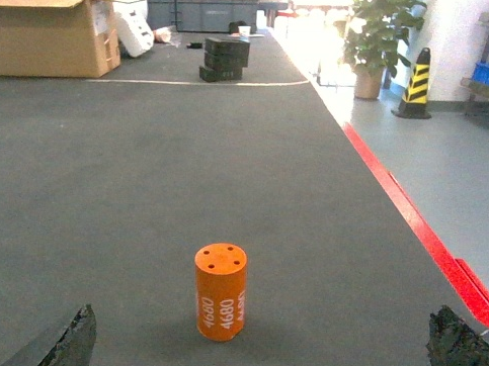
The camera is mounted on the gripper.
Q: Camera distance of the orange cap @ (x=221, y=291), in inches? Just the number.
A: 13.5
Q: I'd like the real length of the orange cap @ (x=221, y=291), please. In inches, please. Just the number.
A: 3.6
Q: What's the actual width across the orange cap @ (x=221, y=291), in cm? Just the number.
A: 4.2
